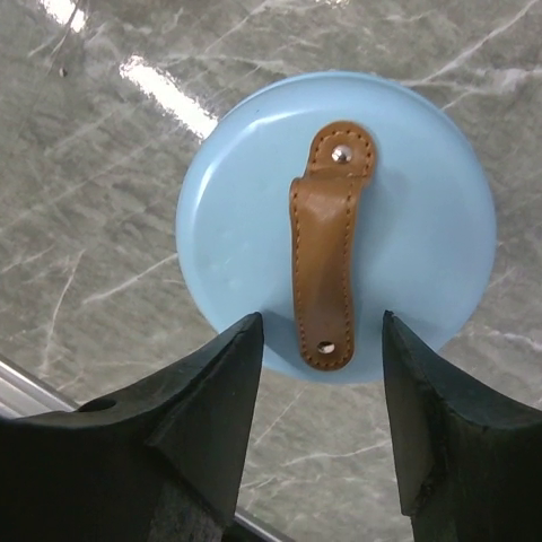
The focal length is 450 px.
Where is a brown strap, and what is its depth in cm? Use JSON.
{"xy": [341, 163], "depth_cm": 12.4}
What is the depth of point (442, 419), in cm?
6.4
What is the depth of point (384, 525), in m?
0.433
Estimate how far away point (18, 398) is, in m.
0.411
